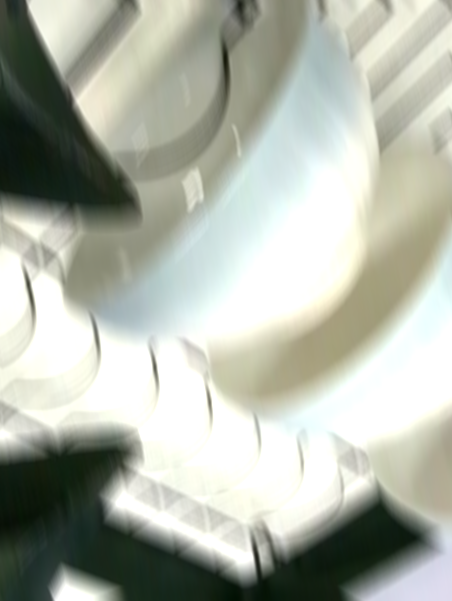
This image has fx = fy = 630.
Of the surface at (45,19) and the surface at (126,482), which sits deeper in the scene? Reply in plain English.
It would be the surface at (126,482).
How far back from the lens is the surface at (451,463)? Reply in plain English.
28.2 cm.
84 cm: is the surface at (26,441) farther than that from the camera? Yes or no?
no
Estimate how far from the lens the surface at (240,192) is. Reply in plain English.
About 15.5 cm from the camera.
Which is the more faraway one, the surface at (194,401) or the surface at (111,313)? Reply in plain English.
The surface at (194,401), I'd say.
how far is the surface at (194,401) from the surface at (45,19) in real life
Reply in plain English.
approx 19.8 cm
